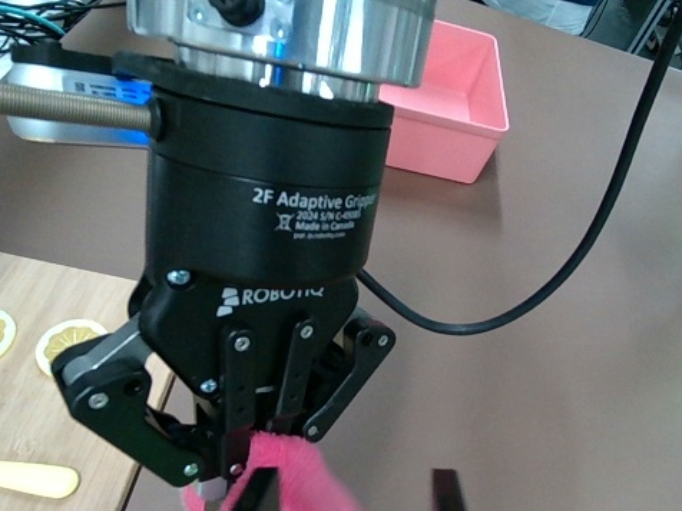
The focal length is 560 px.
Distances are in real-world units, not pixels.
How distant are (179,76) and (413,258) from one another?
48.7 centimetres

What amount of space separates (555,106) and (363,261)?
814 mm

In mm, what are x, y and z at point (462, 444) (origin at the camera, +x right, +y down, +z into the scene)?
(113, 176, 500)

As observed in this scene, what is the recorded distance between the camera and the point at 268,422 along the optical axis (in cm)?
22.6

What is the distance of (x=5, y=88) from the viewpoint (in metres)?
0.16

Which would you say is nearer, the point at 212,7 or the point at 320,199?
the point at 212,7

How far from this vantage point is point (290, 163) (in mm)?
184

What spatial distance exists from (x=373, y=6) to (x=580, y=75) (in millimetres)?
974

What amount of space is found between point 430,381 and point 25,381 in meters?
0.35

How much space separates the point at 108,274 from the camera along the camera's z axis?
0.55 metres

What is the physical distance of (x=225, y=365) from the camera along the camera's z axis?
8.02 inches

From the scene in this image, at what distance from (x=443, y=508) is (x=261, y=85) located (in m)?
0.13

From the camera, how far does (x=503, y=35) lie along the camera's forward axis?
41.00 inches

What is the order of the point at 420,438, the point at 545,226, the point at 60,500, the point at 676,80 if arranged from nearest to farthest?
the point at 60,500, the point at 420,438, the point at 545,226, the point at 676,80

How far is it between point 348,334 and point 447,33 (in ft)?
2.28

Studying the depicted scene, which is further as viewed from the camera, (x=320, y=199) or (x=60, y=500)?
(x=60, y=500)

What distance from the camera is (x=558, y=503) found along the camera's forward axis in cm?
47.7

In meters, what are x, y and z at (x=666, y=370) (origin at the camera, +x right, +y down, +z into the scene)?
(0.374, 0.131, 0.597)

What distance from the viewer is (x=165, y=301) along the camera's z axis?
0.629 ft

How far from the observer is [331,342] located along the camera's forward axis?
0.803 ft

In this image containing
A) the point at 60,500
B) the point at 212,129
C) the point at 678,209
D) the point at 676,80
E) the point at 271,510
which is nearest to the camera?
the point at 271,510

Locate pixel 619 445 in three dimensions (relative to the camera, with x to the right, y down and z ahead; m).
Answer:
(0.280, 0.192, 0.525)

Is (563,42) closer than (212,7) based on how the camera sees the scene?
No
